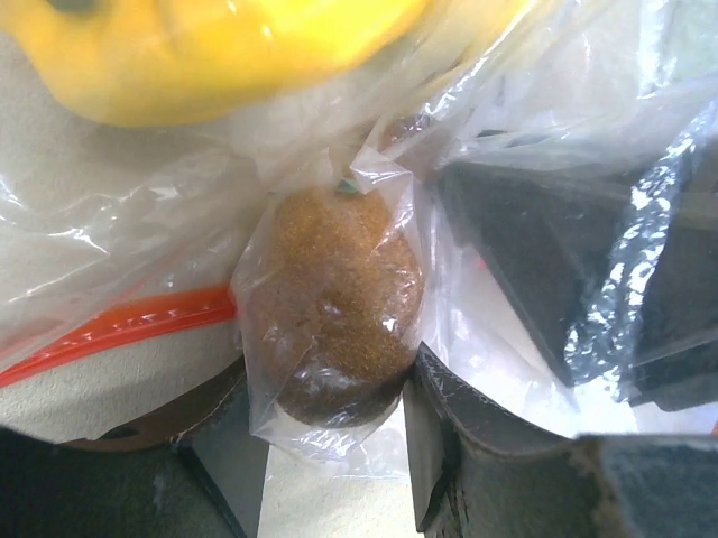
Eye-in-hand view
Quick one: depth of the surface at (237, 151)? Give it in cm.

~13.6 cm

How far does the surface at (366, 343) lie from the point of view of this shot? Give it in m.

~0.113 m

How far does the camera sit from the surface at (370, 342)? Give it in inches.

~4.5 in

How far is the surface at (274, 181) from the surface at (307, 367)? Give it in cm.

~6.5 cm

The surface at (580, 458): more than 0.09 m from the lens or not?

No

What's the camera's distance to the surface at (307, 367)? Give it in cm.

~11.4 cm

